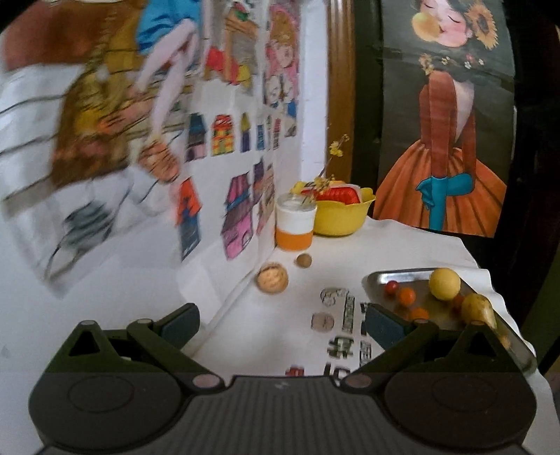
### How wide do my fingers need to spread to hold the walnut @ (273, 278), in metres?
0.050 m

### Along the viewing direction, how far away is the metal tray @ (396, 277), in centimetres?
44.5 cm

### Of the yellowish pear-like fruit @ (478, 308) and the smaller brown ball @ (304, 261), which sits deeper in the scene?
the smaller brown ball

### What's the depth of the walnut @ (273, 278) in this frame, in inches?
15.3 in

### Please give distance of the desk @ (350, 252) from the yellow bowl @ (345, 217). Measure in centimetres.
8.0 cm

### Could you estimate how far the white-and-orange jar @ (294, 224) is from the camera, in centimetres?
51.6 cm

